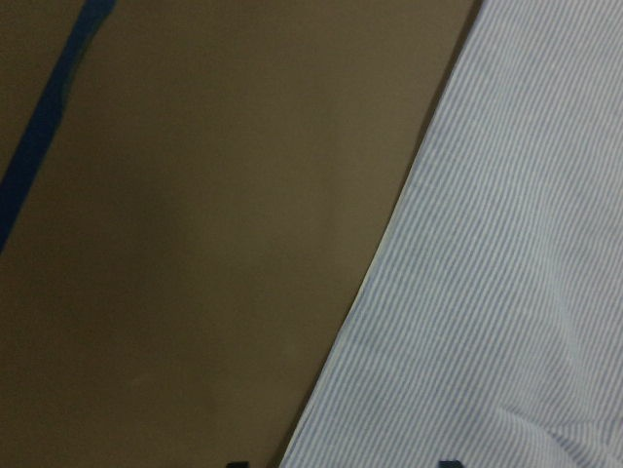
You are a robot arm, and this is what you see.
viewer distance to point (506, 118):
19.4 cm
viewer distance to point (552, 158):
19.8 cm
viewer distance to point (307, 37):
18.1 cm
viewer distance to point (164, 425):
16.8 cm
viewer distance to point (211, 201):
17.3 cm
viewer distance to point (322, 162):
18.1 cm
